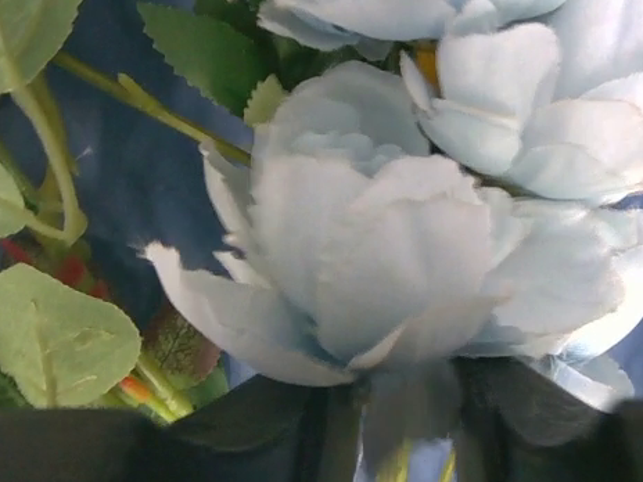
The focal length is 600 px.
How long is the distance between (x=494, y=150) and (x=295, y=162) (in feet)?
0.103

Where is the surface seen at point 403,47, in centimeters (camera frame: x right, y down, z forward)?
(1.4, -3.2, 9.7)

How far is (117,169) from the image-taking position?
13.9 cm

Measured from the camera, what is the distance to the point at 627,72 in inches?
3.68

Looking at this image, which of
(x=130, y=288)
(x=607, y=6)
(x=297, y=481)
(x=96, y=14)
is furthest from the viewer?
(x=130, y=288)

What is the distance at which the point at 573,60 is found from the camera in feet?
0.305

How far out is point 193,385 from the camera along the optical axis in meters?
0.158

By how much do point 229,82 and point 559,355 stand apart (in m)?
0.080

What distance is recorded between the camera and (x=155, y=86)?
13.0 cm

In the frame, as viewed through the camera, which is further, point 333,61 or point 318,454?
point 333,61

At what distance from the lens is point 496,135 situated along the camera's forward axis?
92mm

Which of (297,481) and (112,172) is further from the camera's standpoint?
(112,172)

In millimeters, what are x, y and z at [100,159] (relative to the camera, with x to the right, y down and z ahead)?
(-47, -18, 138)

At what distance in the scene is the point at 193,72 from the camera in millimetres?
114

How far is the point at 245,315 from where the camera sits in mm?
96

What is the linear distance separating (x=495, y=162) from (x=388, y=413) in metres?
0.047

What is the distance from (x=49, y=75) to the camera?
0.130 m

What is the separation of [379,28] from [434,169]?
0.024 m

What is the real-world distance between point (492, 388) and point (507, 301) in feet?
0.048

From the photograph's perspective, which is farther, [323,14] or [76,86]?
[76,86]

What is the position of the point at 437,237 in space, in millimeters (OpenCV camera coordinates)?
(18, -1, 89)

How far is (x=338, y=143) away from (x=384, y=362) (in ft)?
0.118

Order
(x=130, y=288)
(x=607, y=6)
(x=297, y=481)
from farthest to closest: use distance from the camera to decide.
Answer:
(x=130, y=288), (x=607, y=6), (x=297, y=481)
